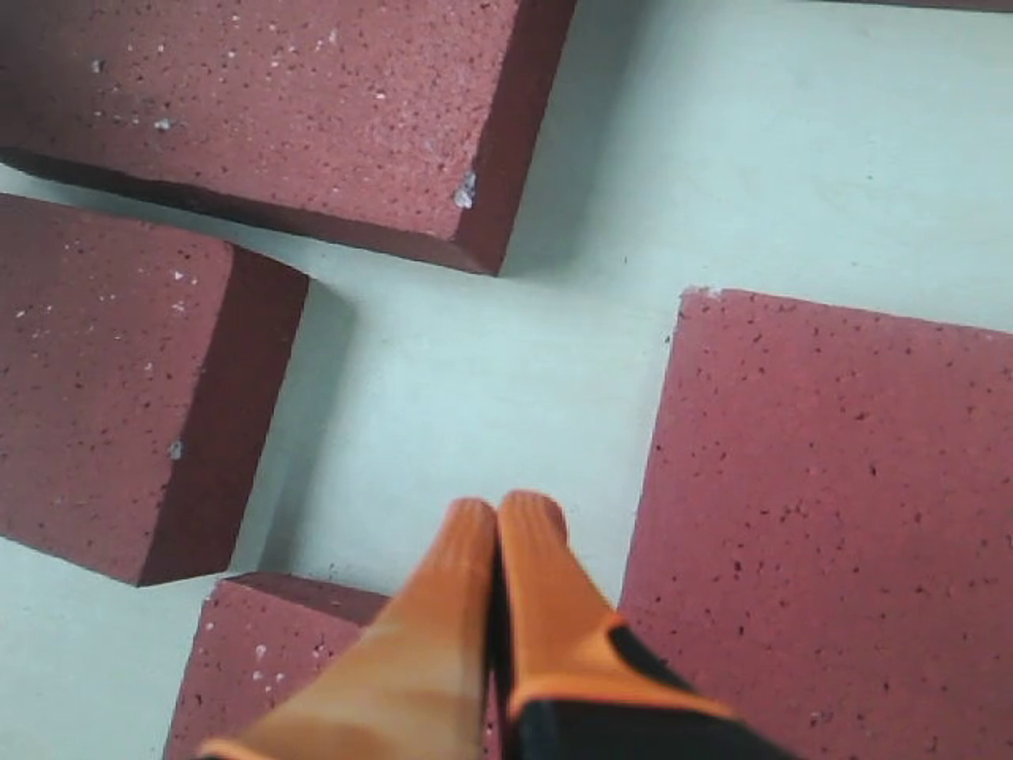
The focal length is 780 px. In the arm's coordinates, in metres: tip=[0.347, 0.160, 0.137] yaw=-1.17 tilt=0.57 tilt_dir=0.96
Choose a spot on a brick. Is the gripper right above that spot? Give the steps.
Brick: at (146, 336)
Going straight down, the gripper lands at: (641, 494)
Offset right in the picture: about -0.165 m
Offset up in the picture: about 0.051 m
Picture right, in the arm's axes = (cos(yaw), sin(yaw)) = (cos(-1.17), sin(-1.17)) = (0.390, -0.921)
Picture up, in the arm's axes = (-sin(yaw), cos(yaw)) = (0.921, 0.390)
Move = offset right * picture right + offset up * picture up = -0.165 * (0.390, -0.921) + 0.051 * (0.921, 0.390) = (-0.017, 0.172) m
Target = tip + move = (0.347, 0.160) + (-0.017, 0.172) = (0.330, 0.332) m
Distance to move = sqrt((-0.017)^2 + 0.172^2) = 0.173 m
Lined up (within 0.02 m)? 0.173 >= 0.02, so no
